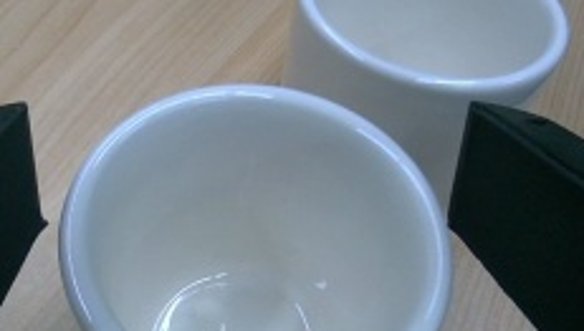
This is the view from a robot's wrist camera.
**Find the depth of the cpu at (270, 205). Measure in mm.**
No cpu in view, so I can't say.

**Give the pixel coordinates of any small white ceramic handleless cup.**
(254, 261)

**Camera-to-spot at (577, 296) range in mm?**
82 mm.

